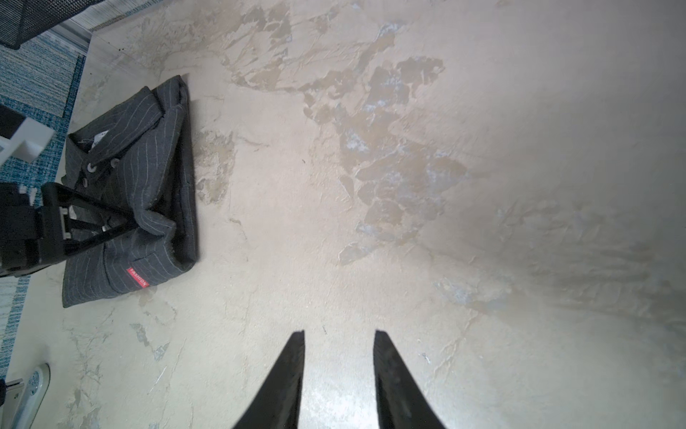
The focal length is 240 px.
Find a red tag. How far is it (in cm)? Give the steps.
Pixel: (137, 278)
Opposite edges: (128, 268), (146, 286)
Apparent size = √((146 − 128)² + (286 − 268)²) = 25 px
True size ≈ 2.7 cm
Distance from the camera = focal length × true size / apparent size = 240 × 2.7 / 25 = 25.9 cm
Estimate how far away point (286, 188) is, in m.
0.233
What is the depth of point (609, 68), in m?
0.152
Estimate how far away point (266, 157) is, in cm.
24.9
